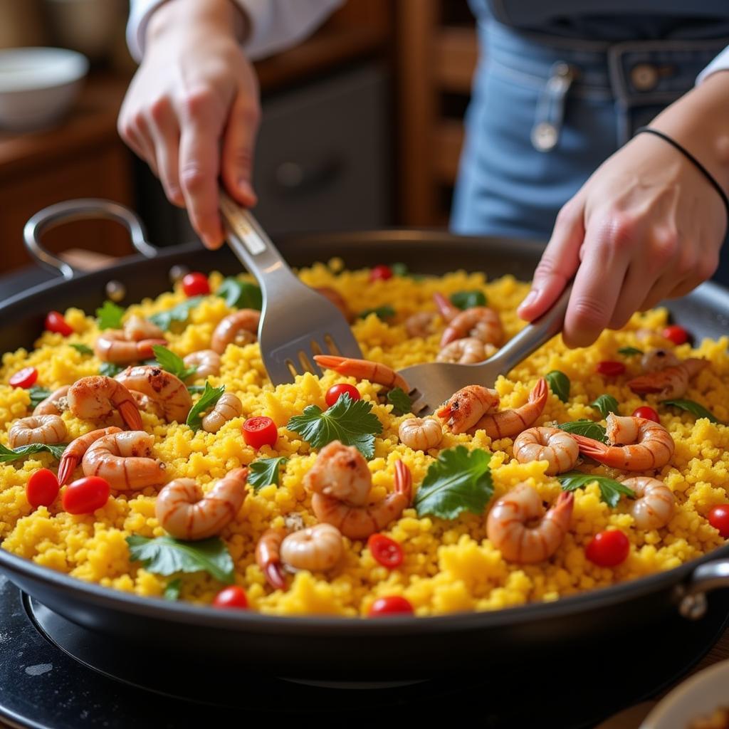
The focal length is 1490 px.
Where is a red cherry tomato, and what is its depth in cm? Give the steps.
Position in the image: (86, 495)
Endpoints: (63, 505), (109, 485)
Size in pixels = √((109 − 63)² + (505 − 485)²) = 50 px
Real size ≈ 2.9 cm
Distance from the camera = focal length × real size ÷ size in pixels = 1490 × 2.9 ÷ 50 = 86.4 cm
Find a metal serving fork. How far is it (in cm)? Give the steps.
Position in the image: (285, 304)
Endpoints: (220, 190), (320, 372)
Size in pixels = √((320 − 220)² + (372 − 190)²) = 208 px
Real size ≈ 14.3 cm
Distance from the camera = focal length × real size ÷ size in pixels = 1490 × 14.3 ÷ 208 = 102.4 cm
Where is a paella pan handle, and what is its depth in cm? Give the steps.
Position in the image: (81, 213)
Endpoints: (23, 235), (141, 221)
Size in pixels = √((141 − 23)² + (235 − 221)²) = 119 px
Real size ≈ 9.3 cm
Distance from the camera = focal length × real size ÷ size in pixels = 1490 × 9.3 ÷ 119 = 116.4 cm
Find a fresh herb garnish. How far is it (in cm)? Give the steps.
Position in the image: (182, 556)
Endpoints: (129, 549), (233, 564)
Size in pixels = √((233 − 129)² + (564 − 549)²) = 105 px
Real size ≈ 5.8 cm
Distance from the camera = focal length × real size ÷ size in pixels = 1490 × 5.8 ÷ 105 = 82.3 cm
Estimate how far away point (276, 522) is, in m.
0.85
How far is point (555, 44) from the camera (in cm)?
125.7
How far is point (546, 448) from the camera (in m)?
0.89
